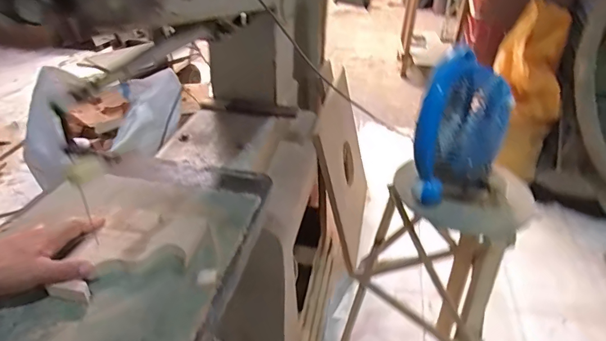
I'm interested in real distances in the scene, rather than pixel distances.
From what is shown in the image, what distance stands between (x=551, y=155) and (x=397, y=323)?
1.25 m

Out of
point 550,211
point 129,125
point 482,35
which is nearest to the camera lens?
point 129,125

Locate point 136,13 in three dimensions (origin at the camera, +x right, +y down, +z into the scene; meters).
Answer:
(-0.188, -0.178, 0.480)

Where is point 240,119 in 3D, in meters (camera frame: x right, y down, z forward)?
(-0.153, -0.126, 1.040)

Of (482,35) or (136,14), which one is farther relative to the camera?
(482,35)

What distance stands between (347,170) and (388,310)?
1.606 feet

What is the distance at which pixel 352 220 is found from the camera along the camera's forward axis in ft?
5.06

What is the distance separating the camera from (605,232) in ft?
5.34

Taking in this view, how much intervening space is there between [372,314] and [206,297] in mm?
871

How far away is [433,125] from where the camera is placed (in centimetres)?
70.7

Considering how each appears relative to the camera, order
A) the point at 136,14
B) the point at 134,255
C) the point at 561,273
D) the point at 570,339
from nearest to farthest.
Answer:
the point at 136,14 → the point at 134,255 → the point at 570,339 → the point at 561,273

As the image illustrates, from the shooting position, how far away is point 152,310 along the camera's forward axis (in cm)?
51.0

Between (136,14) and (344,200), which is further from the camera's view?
(344,200)

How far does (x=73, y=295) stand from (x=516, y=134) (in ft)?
5.55

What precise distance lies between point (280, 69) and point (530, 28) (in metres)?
1.23

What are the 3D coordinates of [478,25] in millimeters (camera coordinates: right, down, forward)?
(853, -705, 2055)

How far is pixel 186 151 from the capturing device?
36.00 inches

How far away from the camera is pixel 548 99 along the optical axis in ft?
6.23

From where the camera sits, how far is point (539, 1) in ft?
5.70

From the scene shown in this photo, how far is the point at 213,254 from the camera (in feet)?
1.88

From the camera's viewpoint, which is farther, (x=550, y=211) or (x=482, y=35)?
(x=482, y=35)

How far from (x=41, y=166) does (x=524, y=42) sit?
70.34 inches

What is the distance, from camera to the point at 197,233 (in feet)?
2.01
